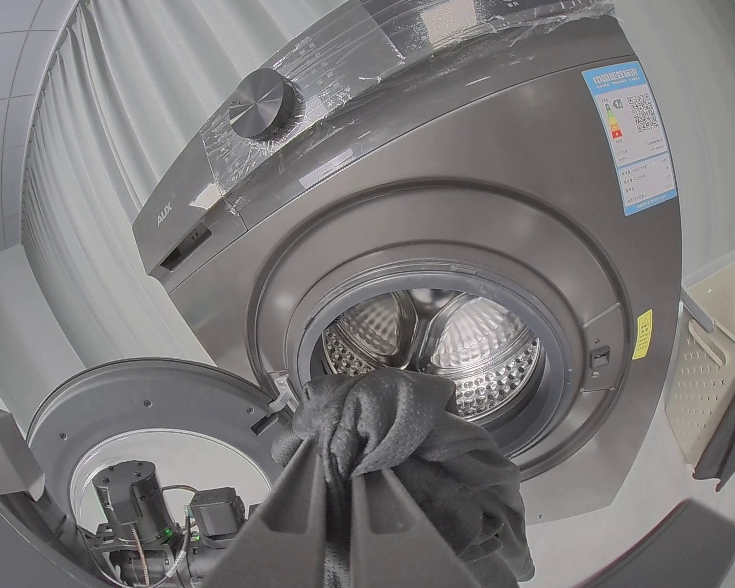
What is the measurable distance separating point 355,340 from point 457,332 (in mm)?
253

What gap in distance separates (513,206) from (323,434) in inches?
7.77

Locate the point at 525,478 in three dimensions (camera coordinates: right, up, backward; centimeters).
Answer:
(24.8, -27.1, -30.2)

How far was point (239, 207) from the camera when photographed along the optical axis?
0.722 feet

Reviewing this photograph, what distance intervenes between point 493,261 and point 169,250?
1.167 ft

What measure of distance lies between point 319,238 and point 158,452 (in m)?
0.329

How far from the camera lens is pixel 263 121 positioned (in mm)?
164

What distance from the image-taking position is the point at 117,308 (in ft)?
4.013

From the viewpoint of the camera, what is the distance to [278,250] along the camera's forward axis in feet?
0.783

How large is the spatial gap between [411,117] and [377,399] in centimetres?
18.1

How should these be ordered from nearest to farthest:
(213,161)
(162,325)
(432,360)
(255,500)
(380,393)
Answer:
(380,393), (213,161), (255,500), (432,360), (162,325)

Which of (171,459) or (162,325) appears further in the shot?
(162,325)

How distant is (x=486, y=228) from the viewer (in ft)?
0.637

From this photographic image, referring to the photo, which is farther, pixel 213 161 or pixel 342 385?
pixel 213 161

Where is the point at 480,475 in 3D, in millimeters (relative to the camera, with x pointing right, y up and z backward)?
(44, -66, -79)

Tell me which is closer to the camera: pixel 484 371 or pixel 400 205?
pixel 400 205

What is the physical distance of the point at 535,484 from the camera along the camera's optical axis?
0.304 m

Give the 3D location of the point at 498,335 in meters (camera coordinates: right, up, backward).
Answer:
(0.278, -0.085, -0.513)

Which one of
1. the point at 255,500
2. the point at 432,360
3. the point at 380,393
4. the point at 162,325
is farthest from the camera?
the point at 162,325

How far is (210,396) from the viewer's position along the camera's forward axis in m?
0.264

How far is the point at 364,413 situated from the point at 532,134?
0.668 ft

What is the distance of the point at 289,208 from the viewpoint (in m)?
0.212

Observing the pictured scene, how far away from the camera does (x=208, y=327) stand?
32.0 centimetres
